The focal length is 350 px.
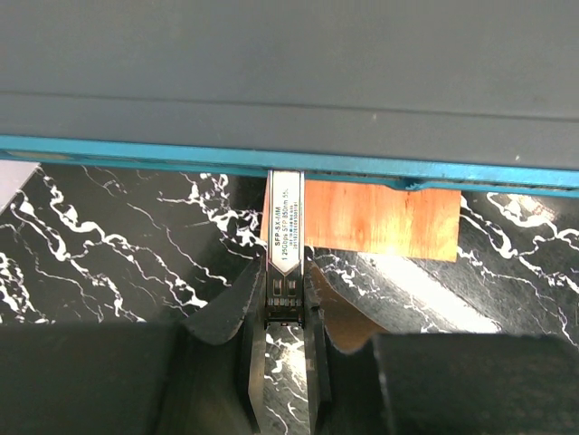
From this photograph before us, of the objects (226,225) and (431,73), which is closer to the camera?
(431,73)

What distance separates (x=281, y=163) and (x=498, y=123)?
71mm

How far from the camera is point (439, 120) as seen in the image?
11.3 cm

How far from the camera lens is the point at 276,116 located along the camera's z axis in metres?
0.118

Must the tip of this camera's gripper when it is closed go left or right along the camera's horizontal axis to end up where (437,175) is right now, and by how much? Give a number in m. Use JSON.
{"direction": "right", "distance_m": 0.049}

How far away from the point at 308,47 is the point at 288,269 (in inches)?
2.98

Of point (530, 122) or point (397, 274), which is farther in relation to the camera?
point (397, 274)

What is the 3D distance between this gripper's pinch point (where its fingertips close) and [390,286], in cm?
28.6

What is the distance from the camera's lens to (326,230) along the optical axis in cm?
40.5

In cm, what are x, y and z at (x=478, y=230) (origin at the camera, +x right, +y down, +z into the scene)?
(21.5, 1.1, 40.3)

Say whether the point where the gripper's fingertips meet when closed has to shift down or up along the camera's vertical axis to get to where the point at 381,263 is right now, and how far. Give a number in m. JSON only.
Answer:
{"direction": "down", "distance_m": 0.030}

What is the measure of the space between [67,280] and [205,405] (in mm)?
463

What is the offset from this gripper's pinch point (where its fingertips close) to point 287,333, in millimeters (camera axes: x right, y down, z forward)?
(-2, 112, 259)

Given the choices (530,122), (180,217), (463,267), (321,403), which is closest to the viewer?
(321,403)

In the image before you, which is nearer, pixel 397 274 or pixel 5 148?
pixel 5 148

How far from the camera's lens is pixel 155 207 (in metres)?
0.434

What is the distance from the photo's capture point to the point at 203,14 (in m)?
0.121

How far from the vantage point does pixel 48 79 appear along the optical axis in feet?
0.411

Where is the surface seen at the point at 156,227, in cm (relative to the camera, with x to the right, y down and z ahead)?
(-16.5, 0.8, 43.2)

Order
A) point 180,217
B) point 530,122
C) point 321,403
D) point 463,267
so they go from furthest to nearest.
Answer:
point 180,217 → point 463,267 → point 530,122 → point 321,403

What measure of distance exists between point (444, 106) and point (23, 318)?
52.3 centimetres

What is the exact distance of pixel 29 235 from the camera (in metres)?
0.443

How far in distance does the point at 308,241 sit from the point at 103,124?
0.302 metres

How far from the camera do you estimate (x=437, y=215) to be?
15.66 inches

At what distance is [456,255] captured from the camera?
1.312ft

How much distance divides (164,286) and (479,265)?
1.212 ft

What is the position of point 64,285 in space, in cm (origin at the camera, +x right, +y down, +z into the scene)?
(-28.1, 8.1, 43.4)
